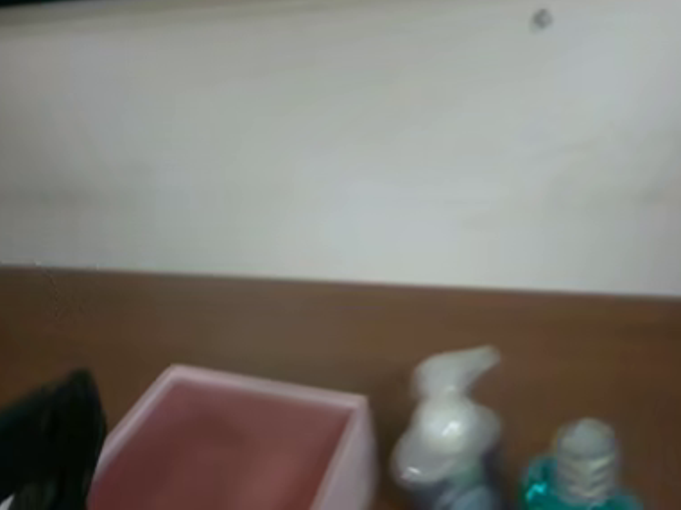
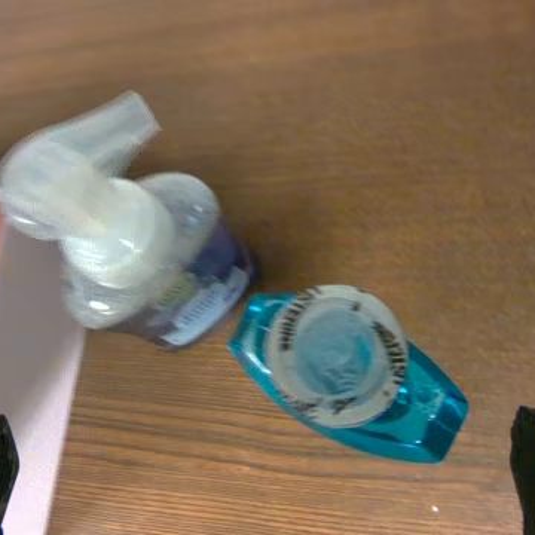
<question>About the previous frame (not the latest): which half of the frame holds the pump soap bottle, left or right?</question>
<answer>Right.</answer>
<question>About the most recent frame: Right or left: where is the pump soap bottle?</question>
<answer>Left.</answer>
